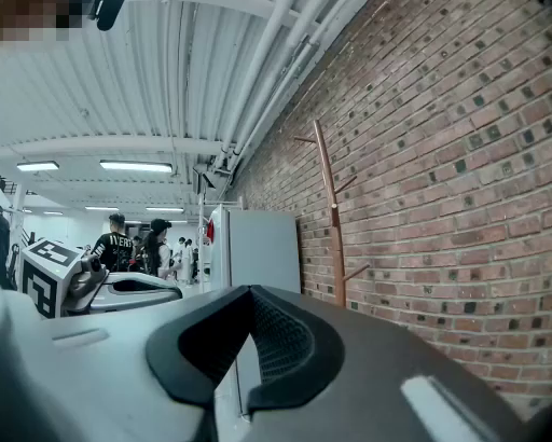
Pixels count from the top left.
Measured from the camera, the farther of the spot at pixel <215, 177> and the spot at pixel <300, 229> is the spot at pixel <215, 177>.
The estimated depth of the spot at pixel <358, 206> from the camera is 0.79 m.
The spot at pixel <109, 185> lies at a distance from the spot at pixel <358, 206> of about 4.99 m.
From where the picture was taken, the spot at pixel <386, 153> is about 0.63 m away.
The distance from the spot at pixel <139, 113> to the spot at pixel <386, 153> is 2.62 m.
